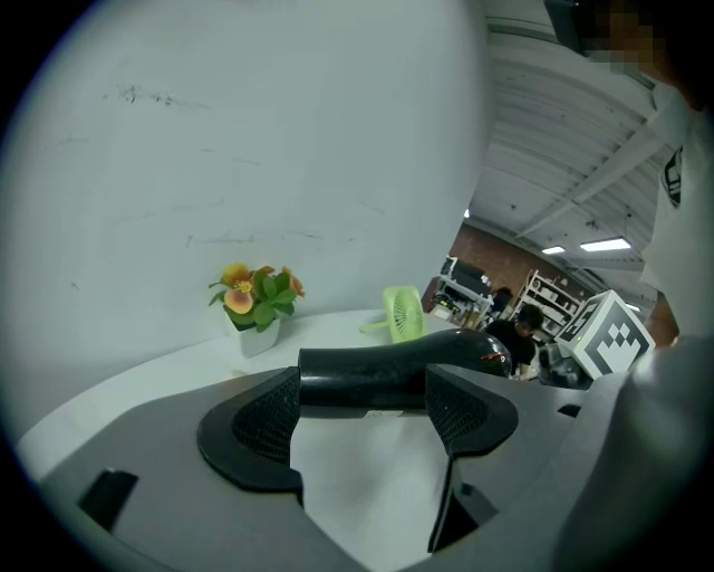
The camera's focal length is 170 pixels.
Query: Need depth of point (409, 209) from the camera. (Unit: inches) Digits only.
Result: 19.7
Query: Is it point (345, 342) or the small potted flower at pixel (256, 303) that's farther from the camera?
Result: point (345, 342)
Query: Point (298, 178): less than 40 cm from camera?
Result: yes
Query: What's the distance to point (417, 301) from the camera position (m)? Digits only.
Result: 0.371
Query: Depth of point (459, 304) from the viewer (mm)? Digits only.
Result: 3770
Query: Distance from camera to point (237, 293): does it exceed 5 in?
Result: yes
